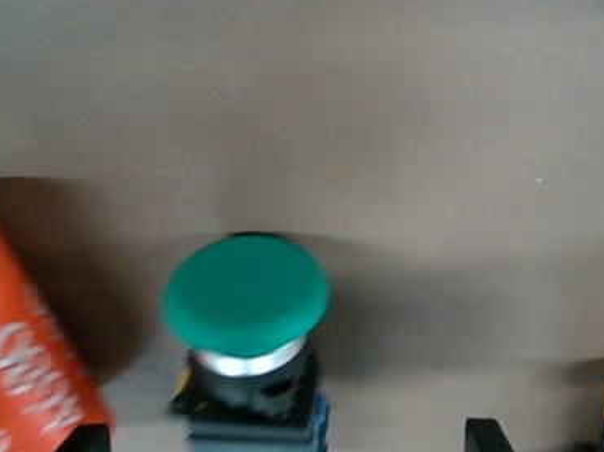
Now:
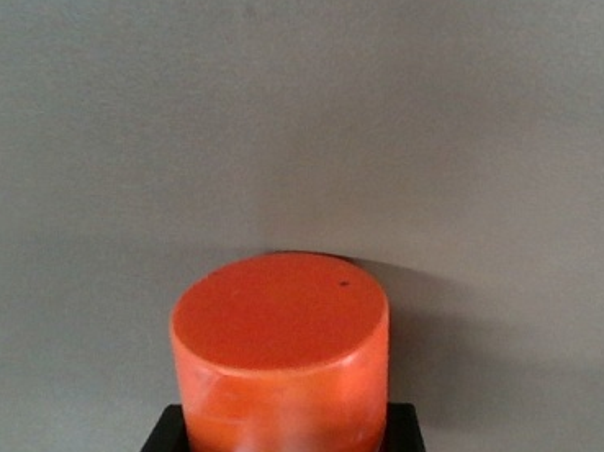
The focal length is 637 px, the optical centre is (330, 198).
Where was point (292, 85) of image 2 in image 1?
out of view
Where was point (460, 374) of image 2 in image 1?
[142, 264]
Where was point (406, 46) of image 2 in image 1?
out of view
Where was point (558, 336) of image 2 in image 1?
[206, 211]
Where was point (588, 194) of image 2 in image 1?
[172, 72]
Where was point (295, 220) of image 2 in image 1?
out of view
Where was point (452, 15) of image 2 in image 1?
out of view
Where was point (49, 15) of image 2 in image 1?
out of view
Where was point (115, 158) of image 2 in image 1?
out of view
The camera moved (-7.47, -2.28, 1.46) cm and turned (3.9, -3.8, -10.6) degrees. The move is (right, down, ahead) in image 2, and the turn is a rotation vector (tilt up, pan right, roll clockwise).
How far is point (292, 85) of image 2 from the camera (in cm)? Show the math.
Match in image 1: out of view, so can't triangulate
Estimated depth ≈ 13.4 cm
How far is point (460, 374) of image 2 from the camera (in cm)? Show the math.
Match in image 1: (142, 264)
Lens distortion: small
With the camera's turn undone = (142, 264) rotated by (-3.9, 3.8, 10.6) degrees = (173, 275)
Parallax in x = 173 − 460 = -287 px
Pixels from centre = 173 − 330 = -157 px
Depth = (focal length × move right − pixels from centre × move ahead) / parallax = (637 × (-7.47) − (-157) × 1.46) / (-287) = (-4758.39 − (-229.22)) / (-287) = -4529.17 / (-287) = 15.8 cm
